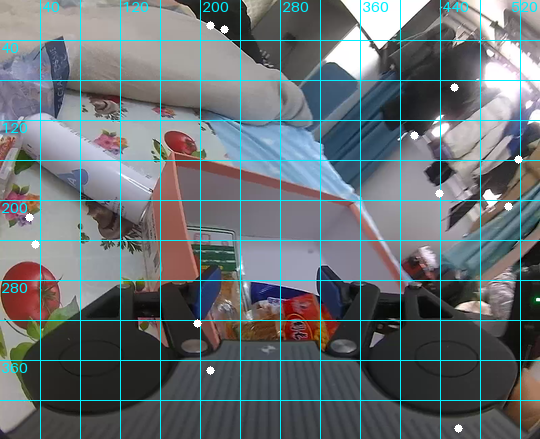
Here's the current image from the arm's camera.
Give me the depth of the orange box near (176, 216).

0.18 m

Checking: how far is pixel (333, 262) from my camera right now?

0.46 m

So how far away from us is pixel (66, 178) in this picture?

0.21 m

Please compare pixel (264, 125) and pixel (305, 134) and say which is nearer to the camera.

Pixel (264, 125)

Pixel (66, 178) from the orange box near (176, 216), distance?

0.16 m

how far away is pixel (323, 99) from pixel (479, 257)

1.45 m

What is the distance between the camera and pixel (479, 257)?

0.97 m

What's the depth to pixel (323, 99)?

1.67 m

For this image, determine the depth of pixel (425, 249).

1.61 m

